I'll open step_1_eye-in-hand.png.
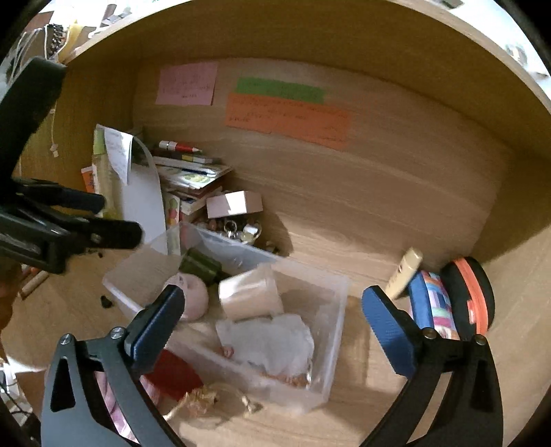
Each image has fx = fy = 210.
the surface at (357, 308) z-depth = 12.2 in
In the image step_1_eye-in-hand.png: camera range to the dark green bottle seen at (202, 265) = 11.1 in
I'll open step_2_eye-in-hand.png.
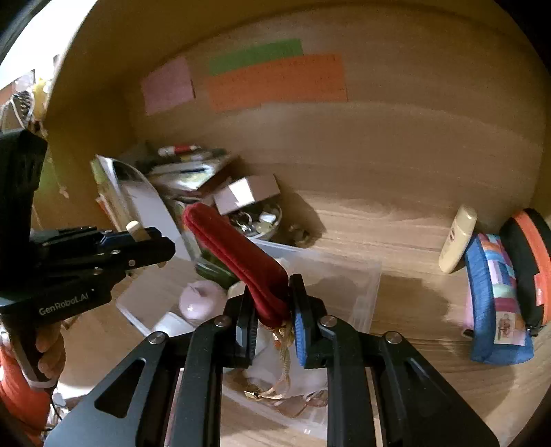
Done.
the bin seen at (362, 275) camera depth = 8.0 in
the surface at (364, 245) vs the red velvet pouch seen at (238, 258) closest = The red velvet pouch seen at (238, 258)
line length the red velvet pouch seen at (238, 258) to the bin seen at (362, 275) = 6.4 in
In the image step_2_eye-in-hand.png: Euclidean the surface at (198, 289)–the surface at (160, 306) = 4.1 in
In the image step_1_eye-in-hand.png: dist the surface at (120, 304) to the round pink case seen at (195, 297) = 3.7 in
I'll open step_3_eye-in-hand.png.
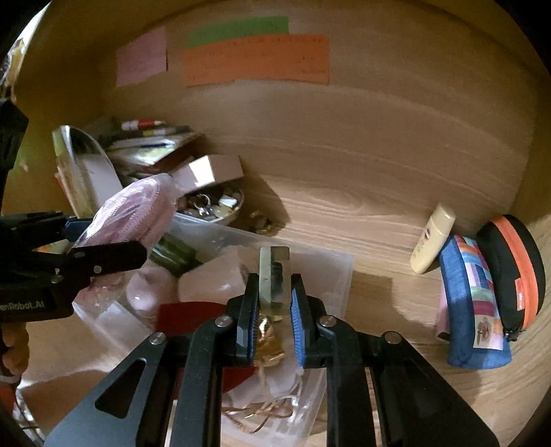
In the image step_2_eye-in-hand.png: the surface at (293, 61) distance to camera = 8.0 in
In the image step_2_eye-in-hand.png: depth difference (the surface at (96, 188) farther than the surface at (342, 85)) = 5.3 in
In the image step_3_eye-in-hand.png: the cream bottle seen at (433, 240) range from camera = 8.3 in
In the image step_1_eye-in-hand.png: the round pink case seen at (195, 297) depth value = 9.3 in
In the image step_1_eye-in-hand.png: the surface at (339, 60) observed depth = 8.3 in
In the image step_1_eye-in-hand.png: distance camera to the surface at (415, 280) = 11.7 in
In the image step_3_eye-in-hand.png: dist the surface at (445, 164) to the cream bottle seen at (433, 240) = 3.9 in
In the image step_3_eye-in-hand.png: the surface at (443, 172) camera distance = 7.8 in
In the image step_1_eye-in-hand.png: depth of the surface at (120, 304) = 7.5 in
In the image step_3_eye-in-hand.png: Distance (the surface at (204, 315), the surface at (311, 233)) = 8.5 in
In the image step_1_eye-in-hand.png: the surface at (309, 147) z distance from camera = 12.4 in
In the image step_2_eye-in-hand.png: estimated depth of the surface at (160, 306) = 10.8 in
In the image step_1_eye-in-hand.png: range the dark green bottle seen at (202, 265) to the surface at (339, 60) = 13.6 in
